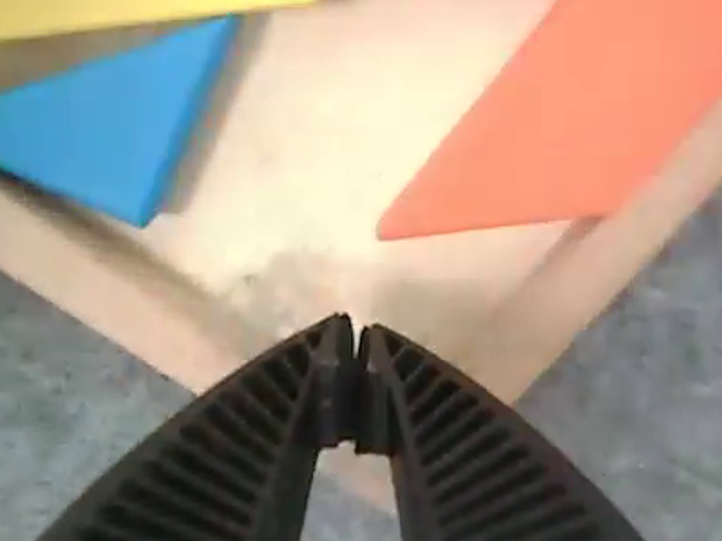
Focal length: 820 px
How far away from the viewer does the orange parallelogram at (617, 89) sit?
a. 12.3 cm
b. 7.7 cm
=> a
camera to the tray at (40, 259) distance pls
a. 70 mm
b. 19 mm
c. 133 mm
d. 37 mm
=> c
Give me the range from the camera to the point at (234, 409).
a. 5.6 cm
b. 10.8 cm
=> b
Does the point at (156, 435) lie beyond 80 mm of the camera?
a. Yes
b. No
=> a
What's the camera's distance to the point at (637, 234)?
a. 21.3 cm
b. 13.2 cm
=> b
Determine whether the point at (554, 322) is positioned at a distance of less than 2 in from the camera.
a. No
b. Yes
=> a
